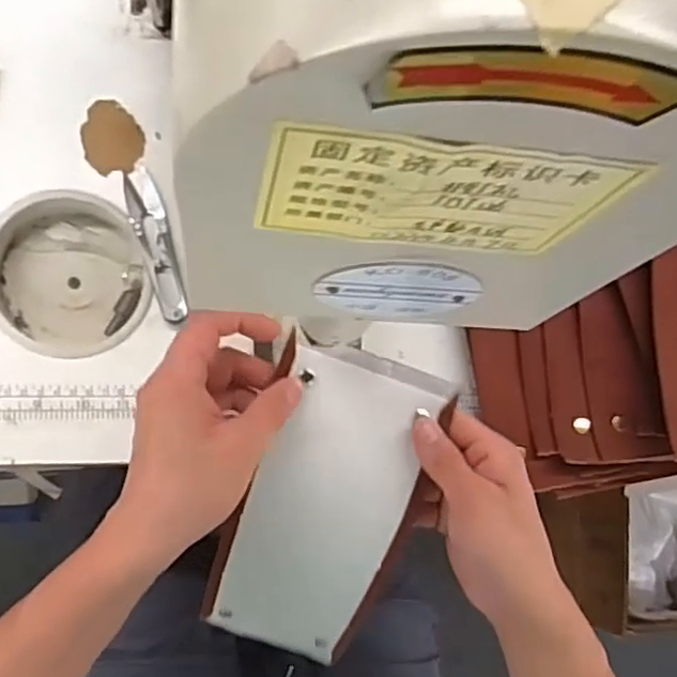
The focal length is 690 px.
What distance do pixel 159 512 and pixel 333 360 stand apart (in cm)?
13.6

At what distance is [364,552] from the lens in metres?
0.425

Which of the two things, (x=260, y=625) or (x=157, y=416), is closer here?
(x=157, y=416)

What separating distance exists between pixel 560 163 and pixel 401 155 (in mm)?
31

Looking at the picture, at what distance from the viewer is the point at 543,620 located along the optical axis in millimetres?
371

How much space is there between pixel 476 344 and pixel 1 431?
32.1cm

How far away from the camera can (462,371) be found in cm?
49.1

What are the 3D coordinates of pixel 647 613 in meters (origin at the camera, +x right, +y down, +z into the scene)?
(0.452, 0.402, 0.952)

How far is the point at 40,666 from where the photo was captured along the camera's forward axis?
329mm

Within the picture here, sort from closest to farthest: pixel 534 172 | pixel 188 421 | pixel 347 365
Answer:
1. pixel 534 172
2. pixel 188 421
3. pixel 347 365

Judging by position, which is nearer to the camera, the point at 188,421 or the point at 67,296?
the point at 188,421

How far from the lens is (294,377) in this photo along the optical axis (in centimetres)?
41.5

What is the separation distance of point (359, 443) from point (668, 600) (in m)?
0.810

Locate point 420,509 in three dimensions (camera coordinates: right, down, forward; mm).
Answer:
(52, 110, 424)

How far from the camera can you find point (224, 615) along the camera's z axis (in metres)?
0.474

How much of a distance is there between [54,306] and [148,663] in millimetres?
303

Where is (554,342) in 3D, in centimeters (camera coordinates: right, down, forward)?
(14.5, 0.7, 47.5)

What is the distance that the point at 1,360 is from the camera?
17.64 inches

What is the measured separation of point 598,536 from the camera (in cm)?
94.8

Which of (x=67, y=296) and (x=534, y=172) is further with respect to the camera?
(x=67, y=296)

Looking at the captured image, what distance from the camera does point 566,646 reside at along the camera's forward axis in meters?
0.370

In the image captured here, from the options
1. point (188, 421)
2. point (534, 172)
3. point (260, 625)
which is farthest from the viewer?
point (260, 625)

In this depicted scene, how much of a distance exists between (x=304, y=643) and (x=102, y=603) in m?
0.194
